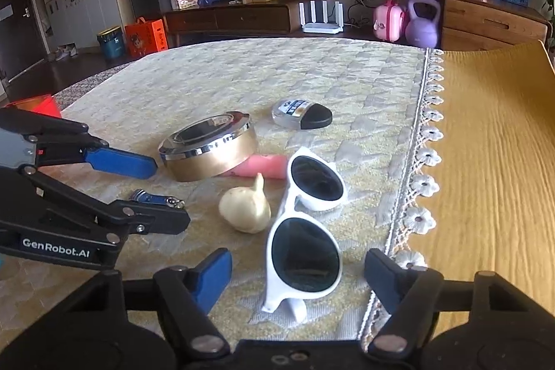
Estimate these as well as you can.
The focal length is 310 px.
- width (the garlic bulb near (246, 208)) (millimeters): 27
- the sideboard near (490, 24) to the mustard cloth near (506, 169) straight line (millimeters): 1288
- viewer distance to the mustard cloth near (506, 169) (millimeters): 214
- the sideboard near (490, 24)/the garlic bulb near (246, 208) closer to camera: garlic bulb
